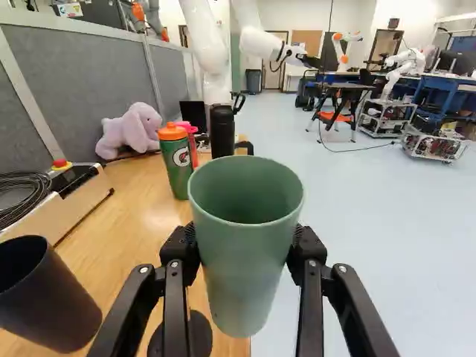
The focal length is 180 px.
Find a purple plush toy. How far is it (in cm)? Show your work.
Pixel: (129, 131)
Endpoints: (102, 136), (161, 123)
Span in the image = sqrt((161 - 102)^2 + (136 - 123)^2) = 60 px
True span: about 24.0 cm
Depth = focal length * true span / span in the image = 180 * 24.0 / 60 = 72.0 cm
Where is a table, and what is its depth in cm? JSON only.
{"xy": [152, 222], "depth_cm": 45.8}
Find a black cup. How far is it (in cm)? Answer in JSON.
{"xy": [48, 297], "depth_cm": 19.3}
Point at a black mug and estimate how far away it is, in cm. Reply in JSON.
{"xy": [222, 131], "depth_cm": 50.9}
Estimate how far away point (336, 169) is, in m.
2.148
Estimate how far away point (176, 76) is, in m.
1.605
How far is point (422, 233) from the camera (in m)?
1.316
